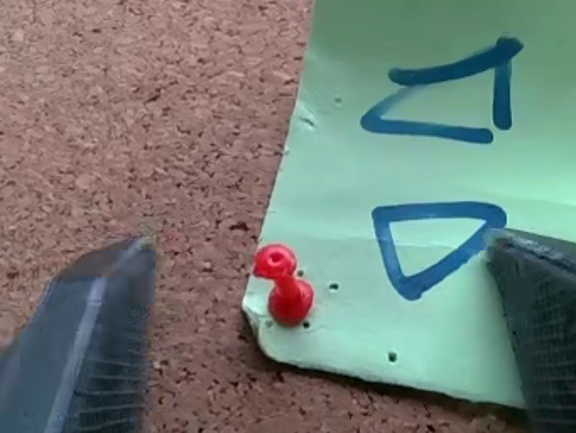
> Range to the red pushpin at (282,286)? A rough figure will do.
The red pushpin at (282,286) sits about 4 inches away.
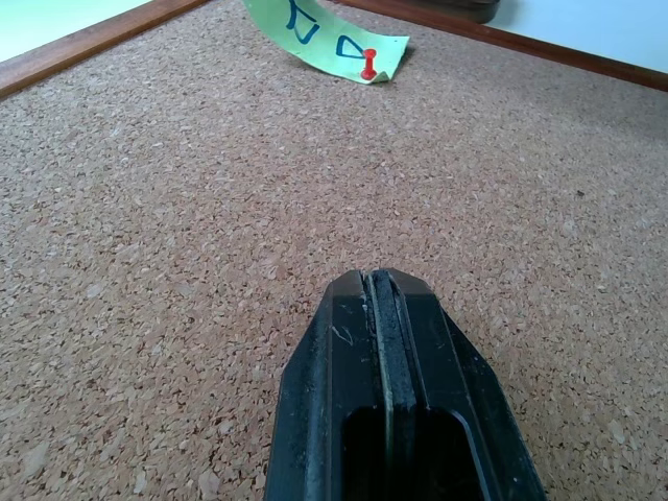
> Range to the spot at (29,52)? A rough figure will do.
The spot at (29,52) sits about 7 inches away.
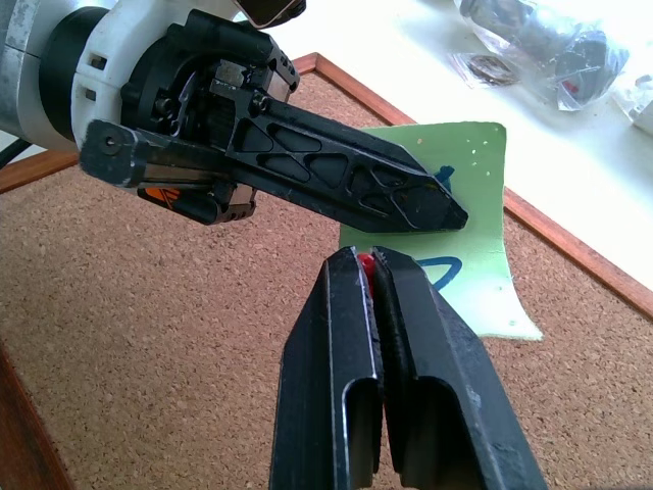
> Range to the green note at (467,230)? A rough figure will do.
The green note at (467,230) sits about 5 inches away.
